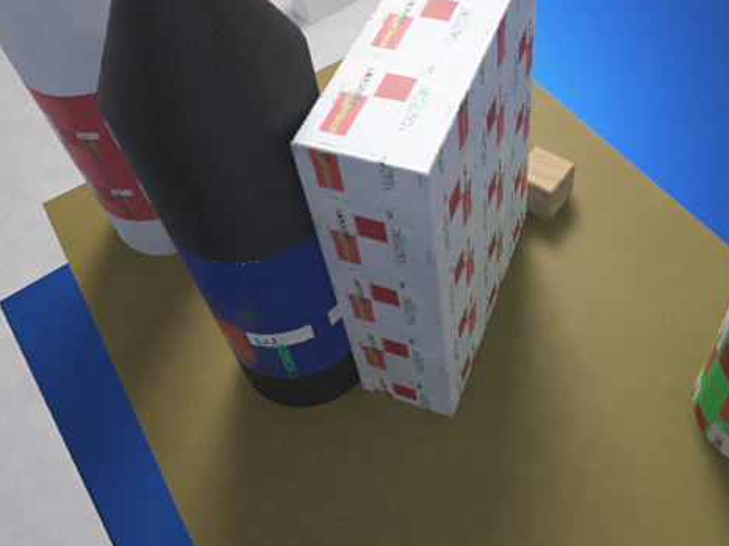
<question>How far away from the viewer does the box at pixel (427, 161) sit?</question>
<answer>From the lens, the box at pixel (427, 161) is about 11.5 inches away.</answer>
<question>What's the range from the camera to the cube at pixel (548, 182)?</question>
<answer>The camera sees the cube at pixel (548, 182) at a depth of 20.4 inches.</answer>
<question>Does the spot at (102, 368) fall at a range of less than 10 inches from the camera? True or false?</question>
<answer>False.</answer>
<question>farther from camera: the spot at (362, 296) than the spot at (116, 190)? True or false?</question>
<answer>False.</answer>
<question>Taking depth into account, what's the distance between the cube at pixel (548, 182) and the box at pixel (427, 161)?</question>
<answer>A straight line from the cube at pixel (548, 182) to the box at pixel (427, 161) would be 9.8 inches long.</answer>
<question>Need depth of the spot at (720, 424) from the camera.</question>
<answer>The image puts the spot at (720, 424) at a depth of 16.3 inches.</answer>
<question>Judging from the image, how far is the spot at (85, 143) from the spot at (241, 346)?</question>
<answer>Going straight from the spot at (85, 143) to the spot at (241, 346) covers 6.3 inches.</answer>
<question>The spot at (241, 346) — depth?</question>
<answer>The estimated depth of the spot at (241, 346) from the camera is 17.1 inches.</answer>
